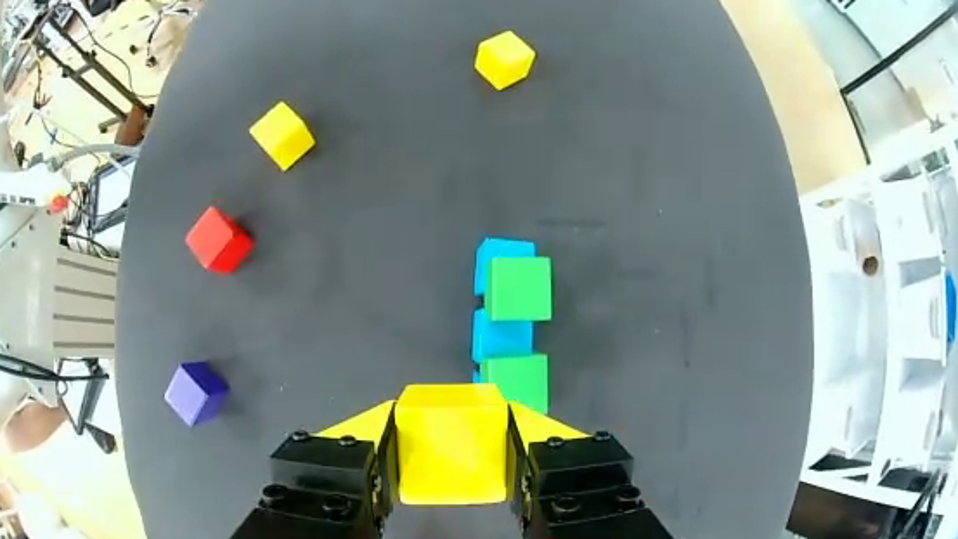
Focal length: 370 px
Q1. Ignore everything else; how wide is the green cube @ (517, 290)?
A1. 3.1 cm

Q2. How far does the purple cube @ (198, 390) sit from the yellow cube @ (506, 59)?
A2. 30.2 cm

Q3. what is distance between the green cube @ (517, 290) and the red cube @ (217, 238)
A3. 18.2 cm

